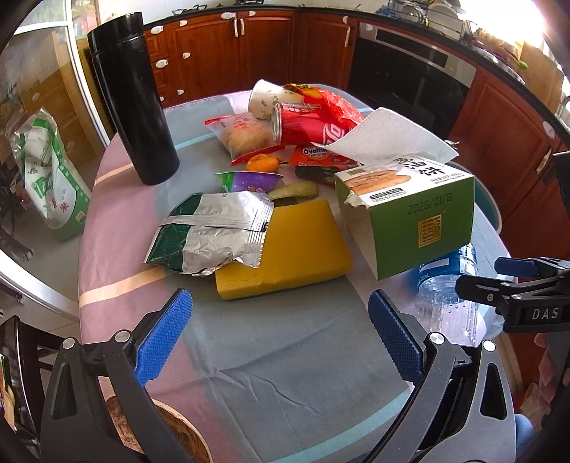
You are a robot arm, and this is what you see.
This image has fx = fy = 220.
The distance from the camera to the green box @ x=420, y=221 is 5.0 inches.
Looking through the camera, point x=223, y=48 is about 36.4 inches away.
Judging by eye, the black flask @ x=133, y=96 is 6.3 inches from the camera.
From the viewpoint of this photo, the crumpled snack bag @ x=213, y=232 is 6.7 inches away.
A straight line from the red can @ x=306, y=125 to the crumpled snack bag @ x=213, y=232 would be 6.6 inches long.
The matt woven cloth @ x=285, y=356 sits 6.2 inches from the camera.
The range from the camera to point x=450, y=245 is 5.3 inches.
The camera is separated from point x=315, y=415 by 5.0 inches.
